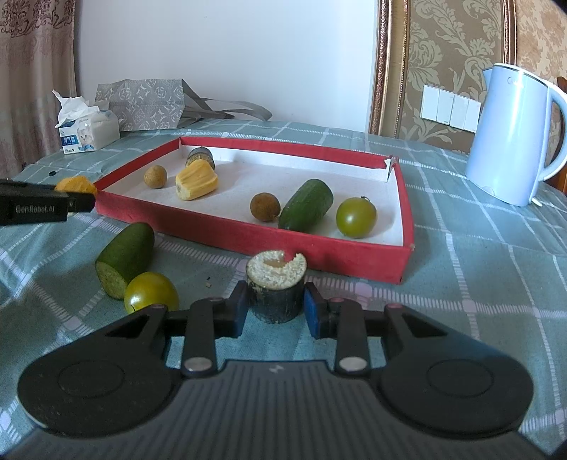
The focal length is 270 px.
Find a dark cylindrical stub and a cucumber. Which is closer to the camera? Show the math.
Dark cylindrical stub: pixel (276, 281), depth ≈ 12.9 cm
Cucumber: pixel (306, 208), depth ≈ 21.3 cm
Comparison: 12.9 < 21.3
Closer: dark cylindrical stub
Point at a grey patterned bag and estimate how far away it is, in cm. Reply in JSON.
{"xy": [142, 104], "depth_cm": 52.3}
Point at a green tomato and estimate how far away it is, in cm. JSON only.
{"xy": [357, 214], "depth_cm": 20.8}
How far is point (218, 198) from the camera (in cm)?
27.9
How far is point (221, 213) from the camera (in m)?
0.26
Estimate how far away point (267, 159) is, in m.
0.35
